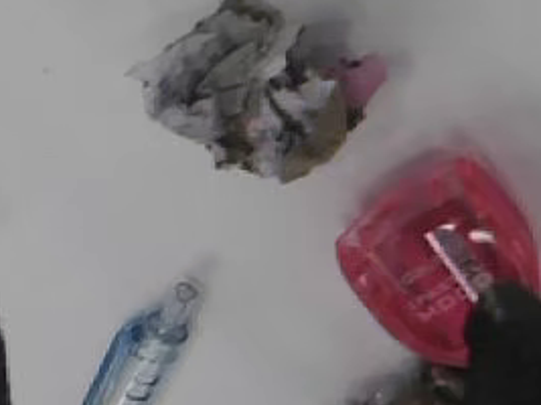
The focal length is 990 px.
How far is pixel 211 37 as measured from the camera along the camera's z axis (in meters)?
0.194

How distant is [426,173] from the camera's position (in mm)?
212

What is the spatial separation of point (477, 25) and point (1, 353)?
5.03 inches

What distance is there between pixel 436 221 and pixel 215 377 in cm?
7.6

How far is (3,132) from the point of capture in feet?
0.772

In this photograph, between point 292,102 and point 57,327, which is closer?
point 292,102

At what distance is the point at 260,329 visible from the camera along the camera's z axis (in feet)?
0.801

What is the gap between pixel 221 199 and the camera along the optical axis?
232mm

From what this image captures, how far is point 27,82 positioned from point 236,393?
93mm

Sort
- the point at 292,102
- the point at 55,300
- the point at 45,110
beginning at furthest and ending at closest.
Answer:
the point at 55,300
the point at 45,110
the point at 292,102

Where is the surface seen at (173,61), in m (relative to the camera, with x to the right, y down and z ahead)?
(-0.019, -0.027, 0.192)

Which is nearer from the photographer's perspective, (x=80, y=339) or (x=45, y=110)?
(x=45, y=110)

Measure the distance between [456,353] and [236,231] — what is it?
57 mm

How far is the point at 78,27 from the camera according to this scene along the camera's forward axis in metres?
0.221

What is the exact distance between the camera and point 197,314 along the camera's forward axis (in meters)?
0.246

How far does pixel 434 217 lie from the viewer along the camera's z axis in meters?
0.210

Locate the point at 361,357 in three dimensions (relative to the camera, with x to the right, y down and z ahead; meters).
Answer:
(0.022, 0.037, 0.242)

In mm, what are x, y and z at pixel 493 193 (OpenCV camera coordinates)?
(46, -2, 209)

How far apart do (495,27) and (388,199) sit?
0.043 metres

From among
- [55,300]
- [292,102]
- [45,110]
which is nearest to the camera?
[292,102]

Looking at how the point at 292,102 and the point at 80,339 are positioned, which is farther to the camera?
the point at 80,339

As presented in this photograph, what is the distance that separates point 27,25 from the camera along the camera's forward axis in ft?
0.731

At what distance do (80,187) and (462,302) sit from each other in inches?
3.65
